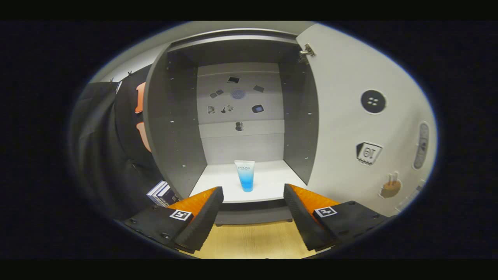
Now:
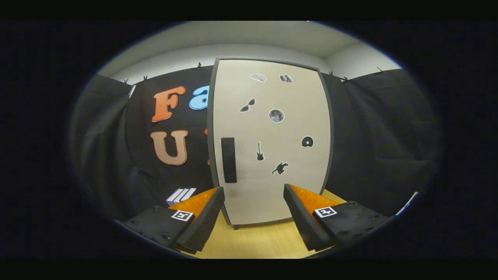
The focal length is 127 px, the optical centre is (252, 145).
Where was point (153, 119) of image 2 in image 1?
[136, 111]
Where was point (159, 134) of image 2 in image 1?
[141, 127]
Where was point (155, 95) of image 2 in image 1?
[137, 87]
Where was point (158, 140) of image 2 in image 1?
[141, 134]
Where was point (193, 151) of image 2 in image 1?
hidden
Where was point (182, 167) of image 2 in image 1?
hidden
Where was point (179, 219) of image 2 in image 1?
on the gripper
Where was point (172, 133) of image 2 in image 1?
hidden
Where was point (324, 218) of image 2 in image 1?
on the gripper
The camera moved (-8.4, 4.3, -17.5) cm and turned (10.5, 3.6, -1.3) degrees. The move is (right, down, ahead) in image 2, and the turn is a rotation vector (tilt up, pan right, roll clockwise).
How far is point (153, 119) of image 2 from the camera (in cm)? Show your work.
Match in image 1: (136, 111)
Lens distortion: too large to triangulate
Depth ≈ 71.2 cm
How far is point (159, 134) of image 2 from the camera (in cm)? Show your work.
Match in image 1: (141, 127)
Lens distortion: too large to triangulate
Depth ≈ 71.3 cm
